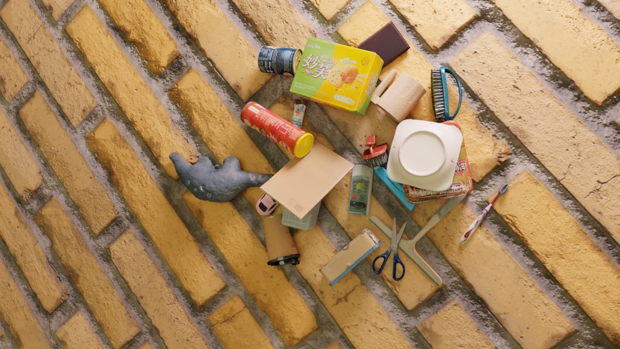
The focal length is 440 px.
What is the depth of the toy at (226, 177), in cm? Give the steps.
Edge pixels: (175, 168), (272, 175)
True size parallel to the image plane ~ 28.5 cm
Size in pixels = sqrt((272 - 175)**2 + (175 - 168)**2) = 97 px
Depth = focal length * true size / size in pixels = 440 * 28.5 / 97 = 129.3 cm
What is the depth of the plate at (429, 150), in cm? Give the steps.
Edge pixels: (390, 145), (458, 161)
True size parallel to the image plane ~ 16.6 cm
Size in pixels = sqrt((458 - 390)**2 + (161 - 145)**2) = 70 px
Depth = focal length * true size / size in pixels = 440 * 16.6 / 70 = 104.3 cm
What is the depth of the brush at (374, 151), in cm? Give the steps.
Edge pixels: (373, 134), (374, 168)
True size parallel to the image plane ~ 8.4 cm
Size in pixels = sqrt((374 - 373)**2 + (168 - 134)**2) = 34 px
Depth = focal length * true size / size in pixels = 440 * 8.4 / 34 = 108.7 cm
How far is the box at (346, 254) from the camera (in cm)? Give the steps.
Edge pixels: (325, 278), (374, 235)
True size parallel to the image plane ~ 17.2 cm
Size in pixels = sqrt((374 - 325)**2 + (278 - 235)**2) = 65 px
Depth = focal length * true size / size in pixels = 440 * 17.2 / 65 = 116.4 cm
